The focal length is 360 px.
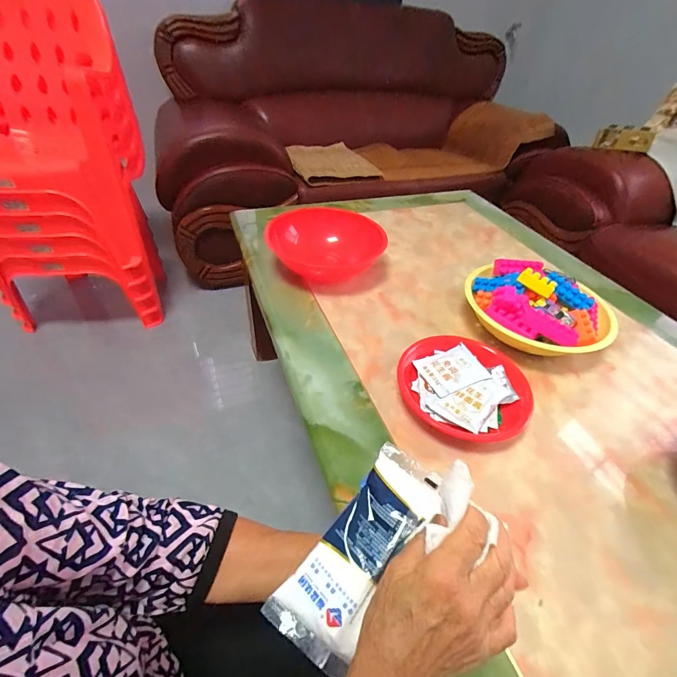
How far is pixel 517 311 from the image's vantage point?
61.3 cm

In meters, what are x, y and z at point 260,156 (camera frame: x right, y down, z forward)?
(-0.283, -0.657, 1.304)

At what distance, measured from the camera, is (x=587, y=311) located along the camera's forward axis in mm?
603

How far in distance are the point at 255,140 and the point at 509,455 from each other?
1.308 metres

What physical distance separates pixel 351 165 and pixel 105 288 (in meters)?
1.247

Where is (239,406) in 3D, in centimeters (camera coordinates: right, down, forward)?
(-31.9, 21.9, 116.6)

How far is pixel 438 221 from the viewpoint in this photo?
1.017m

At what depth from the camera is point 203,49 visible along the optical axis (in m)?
1.501

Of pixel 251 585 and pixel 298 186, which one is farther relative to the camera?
pixel 298 186

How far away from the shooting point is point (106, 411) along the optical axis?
3.889 feet

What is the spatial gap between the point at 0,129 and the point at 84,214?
42.9 cm

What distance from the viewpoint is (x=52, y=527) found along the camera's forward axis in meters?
0.231

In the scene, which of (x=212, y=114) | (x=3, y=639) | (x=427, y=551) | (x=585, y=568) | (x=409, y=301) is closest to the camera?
(x=3, y=639)

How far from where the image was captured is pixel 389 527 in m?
0.304

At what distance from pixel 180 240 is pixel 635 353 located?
4.685 ft

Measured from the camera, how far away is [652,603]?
0.371 metres

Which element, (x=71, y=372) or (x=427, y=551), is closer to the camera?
(x=427, y=551)

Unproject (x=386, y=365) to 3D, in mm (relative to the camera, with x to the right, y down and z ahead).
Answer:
(80, 45, 605)

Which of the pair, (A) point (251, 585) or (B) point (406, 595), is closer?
(B) point (406, 595)

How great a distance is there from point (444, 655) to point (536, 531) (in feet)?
0.827

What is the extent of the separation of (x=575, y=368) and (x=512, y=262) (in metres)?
0.229

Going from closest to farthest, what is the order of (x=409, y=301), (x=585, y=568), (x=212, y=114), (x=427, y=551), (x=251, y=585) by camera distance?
(x=427, y=551)
(x=251, y=585)
(x=585, y=568)
(x=409, y=301)
(x=212, y=114)

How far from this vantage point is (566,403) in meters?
0.566
